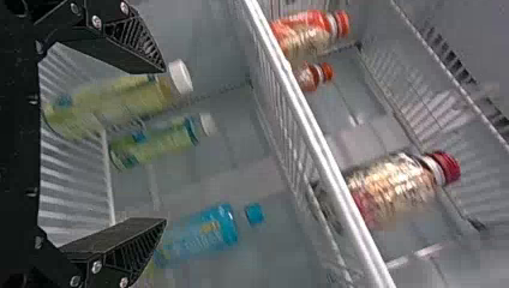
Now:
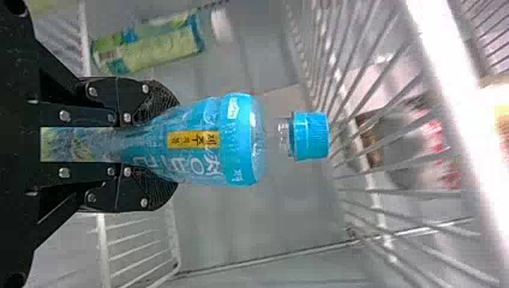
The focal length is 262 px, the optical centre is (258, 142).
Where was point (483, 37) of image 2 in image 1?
[401, 108]
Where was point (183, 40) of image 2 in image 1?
[181, 137]
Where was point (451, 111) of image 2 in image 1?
[333, 191]
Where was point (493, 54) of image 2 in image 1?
[411, 119]
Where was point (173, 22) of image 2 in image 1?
[174, 125]
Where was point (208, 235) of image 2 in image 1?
out of view
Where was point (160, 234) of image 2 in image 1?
out of view
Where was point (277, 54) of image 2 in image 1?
[253, 132]
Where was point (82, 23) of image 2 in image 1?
[103, 132]
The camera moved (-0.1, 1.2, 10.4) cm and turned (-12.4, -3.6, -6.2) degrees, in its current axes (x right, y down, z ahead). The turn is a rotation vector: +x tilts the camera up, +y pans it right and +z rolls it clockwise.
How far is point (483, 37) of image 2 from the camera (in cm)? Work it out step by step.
Match in image 1: (401, 108)
Lens distortion: small
Without the rotation = (401, 108) rotated by (12.4, 3.6, 6.2) degrees = (437, 64)
Disparity in x = 437 - 483 = -46 px
Pixels from centre = 437 - 258 = 179 px
Depth = (focal length * move right - pixels from centre * move ahead) / disparity = (262 * (-0.1) - 179 * 10.4) / (-46) = (-26.2 - 1861.6) / (-46) = -1887.8 / (-46) = 41.0 cm
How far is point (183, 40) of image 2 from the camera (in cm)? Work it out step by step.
Match in image 1: (181, 137)
Lens distortion: small
Without the rotation = (181, 137) rotated by (12.4, 3.6, 6.2) degrees = (201, 72)
Disparity in y = 72 - 40 = 32 px
Pixels from centre = 72 - 142 = -70 px
Depth = (focal length * move down - pixels from centre * move ahead) / disparity = (262 * 1.2 - (-70) * 10.4) / 32 = (314.4 - (-728)) / 32 = 1042.4 / 32 = 32.6 cm
